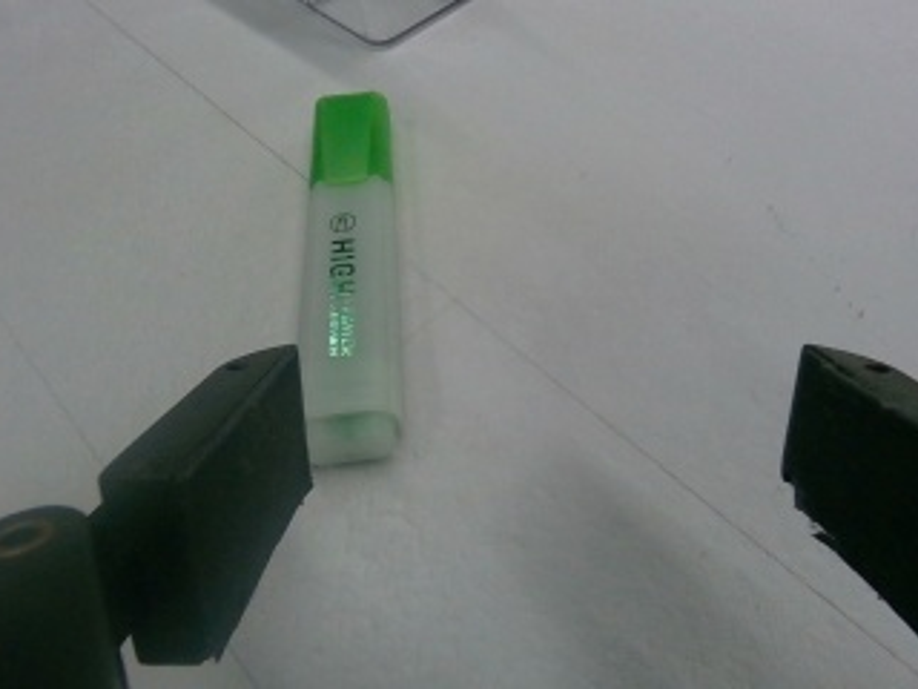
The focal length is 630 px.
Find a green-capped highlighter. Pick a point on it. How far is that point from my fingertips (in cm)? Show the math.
Where the fingertips would meet: at (538, 380), depth ≈ 11.2 cm
Green-capped highlighter: at (348, 308), depth ≈ 15.4 cm
Ahead = object depth - fingertip depth = 15.4 - 11.2 = 4.2 cm
Right of the fingertips ≈ -4.4 cm
Down from the fingertips ≈ -1.5 cm
Total distance = √(ahead² + right² + down²) = √(4.2² + (-4.4)² + (-1.5)²) = 6.3 cm
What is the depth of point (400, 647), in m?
0.129
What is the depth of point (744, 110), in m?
0.210
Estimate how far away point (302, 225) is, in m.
0.189
